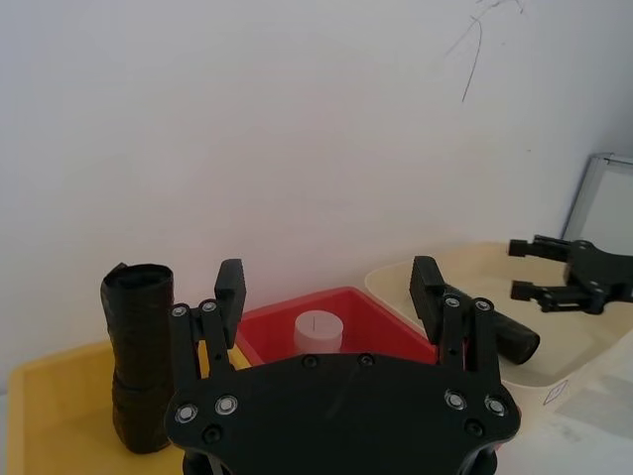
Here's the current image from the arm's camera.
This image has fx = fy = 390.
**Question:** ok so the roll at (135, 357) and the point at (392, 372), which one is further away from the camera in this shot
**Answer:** The roll at (135, 357).

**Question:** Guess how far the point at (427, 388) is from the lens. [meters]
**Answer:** 0.106m.

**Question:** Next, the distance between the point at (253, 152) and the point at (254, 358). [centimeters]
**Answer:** 21.5cm.

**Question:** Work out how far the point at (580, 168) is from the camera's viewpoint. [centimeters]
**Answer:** 85.1cm.

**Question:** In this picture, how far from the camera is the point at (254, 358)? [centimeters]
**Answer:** 39.0cm.

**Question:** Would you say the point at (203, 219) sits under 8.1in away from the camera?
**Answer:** No.

